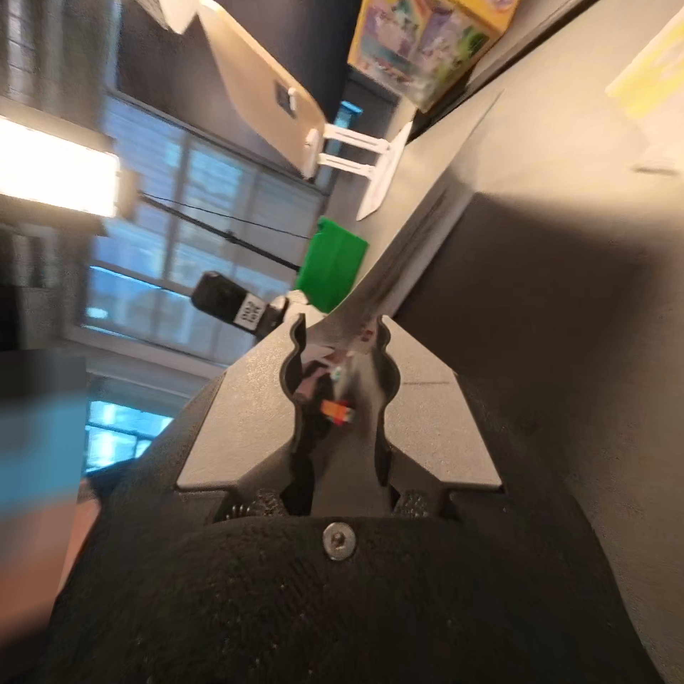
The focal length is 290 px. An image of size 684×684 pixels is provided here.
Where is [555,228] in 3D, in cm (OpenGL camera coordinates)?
(11.3, 6.0, -15.2)

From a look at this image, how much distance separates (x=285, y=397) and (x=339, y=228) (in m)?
0.506

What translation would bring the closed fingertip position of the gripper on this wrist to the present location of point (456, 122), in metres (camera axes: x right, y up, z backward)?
(0.135, 0.245, -0.184)

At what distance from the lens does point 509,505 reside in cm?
5.9

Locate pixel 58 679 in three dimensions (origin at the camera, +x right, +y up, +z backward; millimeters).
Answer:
(-39, -46, -39)

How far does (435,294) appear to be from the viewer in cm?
24.9

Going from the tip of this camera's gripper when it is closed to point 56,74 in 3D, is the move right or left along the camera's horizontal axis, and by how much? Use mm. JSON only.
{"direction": "left", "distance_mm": 1852}

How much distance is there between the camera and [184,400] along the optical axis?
342.2cm

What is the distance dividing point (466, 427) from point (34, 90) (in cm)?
307.4

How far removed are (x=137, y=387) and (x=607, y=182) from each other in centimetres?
404.6

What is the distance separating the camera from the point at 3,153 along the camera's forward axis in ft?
2.609

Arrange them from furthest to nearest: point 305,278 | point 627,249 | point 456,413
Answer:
point 305,278, point 627,249, point 456,413

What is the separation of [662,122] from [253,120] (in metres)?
0.795

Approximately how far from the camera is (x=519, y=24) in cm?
26.7

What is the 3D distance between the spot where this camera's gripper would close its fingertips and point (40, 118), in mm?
1199

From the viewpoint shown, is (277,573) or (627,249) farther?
(627,249)

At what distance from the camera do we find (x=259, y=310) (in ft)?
1.159

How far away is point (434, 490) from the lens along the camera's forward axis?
0.064 metres

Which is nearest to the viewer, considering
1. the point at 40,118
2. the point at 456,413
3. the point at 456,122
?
the point at 456,413

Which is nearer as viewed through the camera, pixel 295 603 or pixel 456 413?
pixel 295 603

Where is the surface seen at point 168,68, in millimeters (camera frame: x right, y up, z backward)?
(-775, 1221, -1280)

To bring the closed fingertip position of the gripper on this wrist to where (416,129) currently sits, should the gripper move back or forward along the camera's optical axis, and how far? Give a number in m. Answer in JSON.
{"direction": "forward", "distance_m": 0.345}

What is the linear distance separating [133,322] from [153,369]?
0.574m

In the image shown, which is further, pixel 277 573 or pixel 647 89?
pixel 647 89

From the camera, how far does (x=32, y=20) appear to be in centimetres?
168.0

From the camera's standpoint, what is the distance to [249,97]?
578 mm

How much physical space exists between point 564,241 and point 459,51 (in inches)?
13.23
